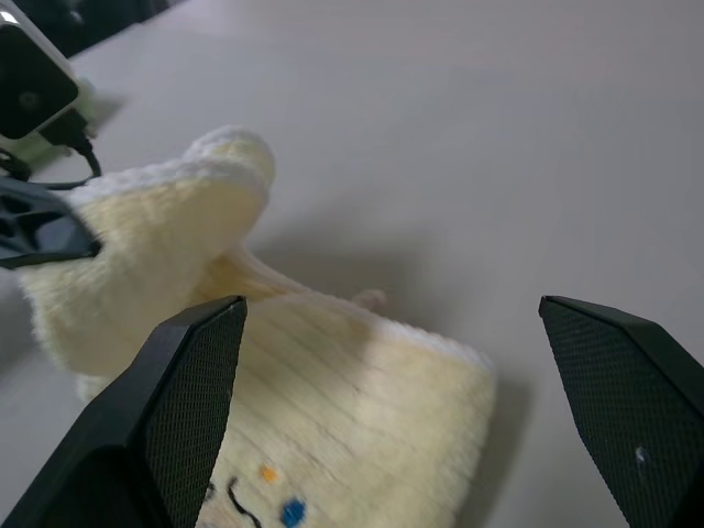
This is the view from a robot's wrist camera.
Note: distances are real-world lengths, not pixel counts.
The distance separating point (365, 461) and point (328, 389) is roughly 3.6 centimetres.
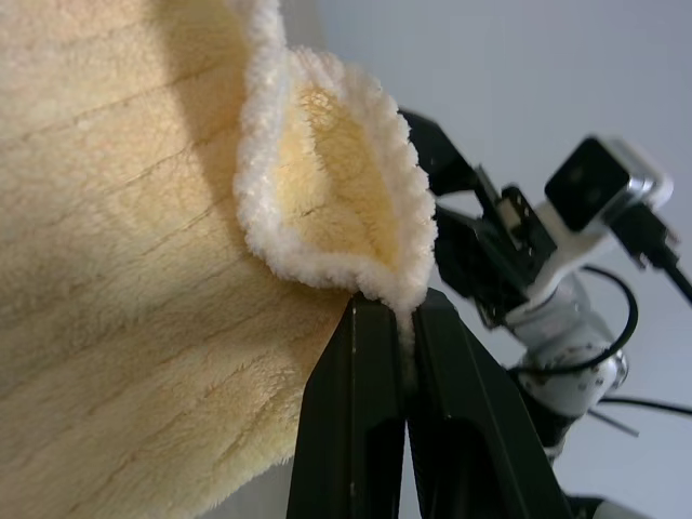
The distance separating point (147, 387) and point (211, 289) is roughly 2.5 centimetres.
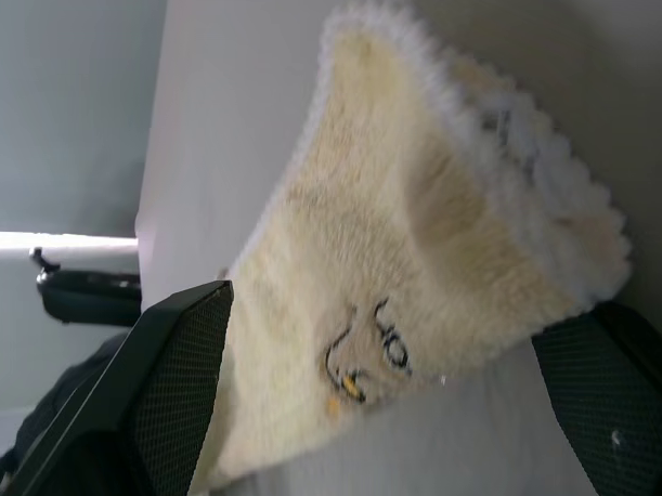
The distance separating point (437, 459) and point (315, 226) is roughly 7.9 centimetres.
